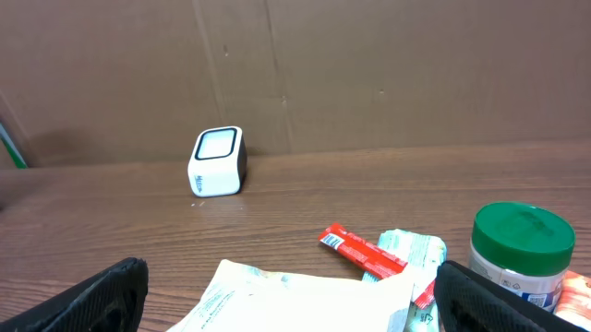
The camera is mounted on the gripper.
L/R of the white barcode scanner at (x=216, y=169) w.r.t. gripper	Left.
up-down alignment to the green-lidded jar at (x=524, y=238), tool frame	Down by 6.5 cm.
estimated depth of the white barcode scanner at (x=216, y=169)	51.3 cm.
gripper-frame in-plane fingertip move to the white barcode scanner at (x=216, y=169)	Left by 13.4 cm, then down by 14.9 cm.
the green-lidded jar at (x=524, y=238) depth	21.3 cm.
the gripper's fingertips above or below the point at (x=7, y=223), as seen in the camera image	Below.
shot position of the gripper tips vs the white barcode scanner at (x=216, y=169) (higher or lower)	Lower.
